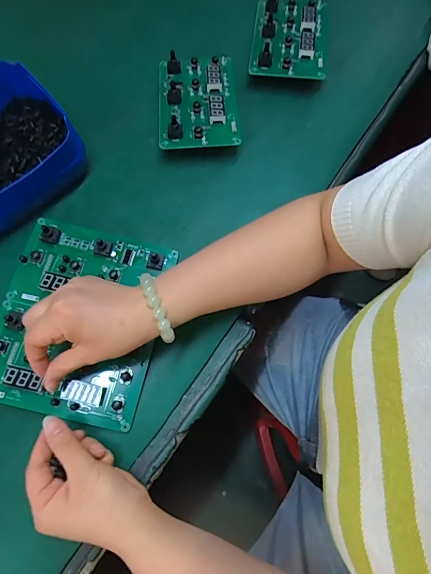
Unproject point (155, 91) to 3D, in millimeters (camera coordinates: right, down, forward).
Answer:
(-82, -270, 519)

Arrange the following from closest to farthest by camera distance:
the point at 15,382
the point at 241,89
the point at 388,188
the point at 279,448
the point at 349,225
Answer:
the point at 388,188 → the point at 349,225 → the point at 15,382 → the point at 241,89 → the point at 279,448

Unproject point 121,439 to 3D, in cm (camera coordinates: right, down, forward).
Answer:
(-9.4, 15.3, 37.8)

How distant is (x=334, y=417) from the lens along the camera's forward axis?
0.28 meters

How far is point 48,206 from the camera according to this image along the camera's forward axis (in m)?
0.46

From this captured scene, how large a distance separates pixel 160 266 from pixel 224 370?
13.6 cm

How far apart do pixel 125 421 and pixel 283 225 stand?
25.3 centimetres

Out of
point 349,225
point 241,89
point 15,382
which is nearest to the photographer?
point 349,225

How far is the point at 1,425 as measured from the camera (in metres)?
0.40

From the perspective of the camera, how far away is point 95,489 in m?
0.31

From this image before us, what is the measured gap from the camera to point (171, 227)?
0.45 meters

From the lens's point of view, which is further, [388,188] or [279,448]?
[279,448]

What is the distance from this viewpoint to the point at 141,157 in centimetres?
49.0

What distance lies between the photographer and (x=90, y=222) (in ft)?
1.50

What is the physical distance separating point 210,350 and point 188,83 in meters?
0.36

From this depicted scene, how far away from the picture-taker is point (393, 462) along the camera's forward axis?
0.23m

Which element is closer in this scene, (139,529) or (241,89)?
(139,529)

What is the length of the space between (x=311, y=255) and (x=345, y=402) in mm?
150

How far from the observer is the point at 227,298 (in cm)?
36.3

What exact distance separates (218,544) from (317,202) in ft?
1.06

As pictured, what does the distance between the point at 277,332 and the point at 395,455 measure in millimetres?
395

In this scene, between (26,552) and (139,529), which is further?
(26,552)

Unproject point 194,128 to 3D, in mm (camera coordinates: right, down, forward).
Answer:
(-26, -198, 469)
